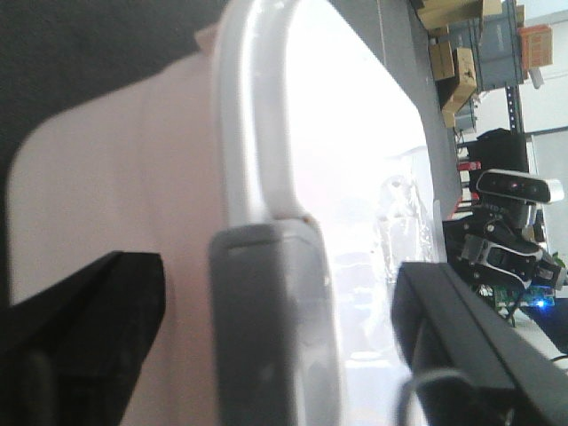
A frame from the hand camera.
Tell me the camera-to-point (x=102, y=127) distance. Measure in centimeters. 15.9cm.
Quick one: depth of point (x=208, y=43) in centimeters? 12.9cm.
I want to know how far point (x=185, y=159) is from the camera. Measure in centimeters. 13.3cm.
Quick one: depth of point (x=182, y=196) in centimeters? 13.3cm.
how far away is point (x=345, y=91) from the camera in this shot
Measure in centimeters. 16.7cm.
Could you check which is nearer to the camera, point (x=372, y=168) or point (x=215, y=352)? Point (x=215, y=352).
